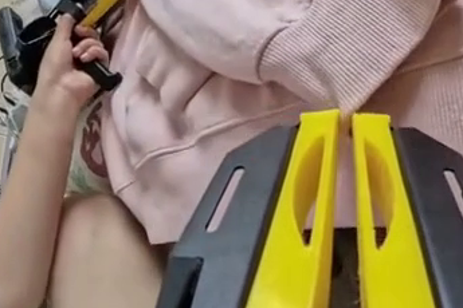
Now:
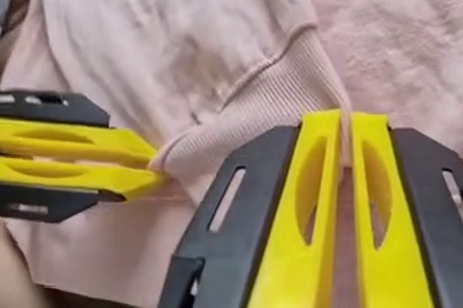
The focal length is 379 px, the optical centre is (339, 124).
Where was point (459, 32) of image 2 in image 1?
out of view
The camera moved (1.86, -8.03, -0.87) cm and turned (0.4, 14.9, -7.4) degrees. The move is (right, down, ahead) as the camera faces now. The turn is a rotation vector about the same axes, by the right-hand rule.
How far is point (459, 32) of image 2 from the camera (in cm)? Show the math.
Match in image 1: out of view, so can't triangulate
Depth ≈ 23.0 cm
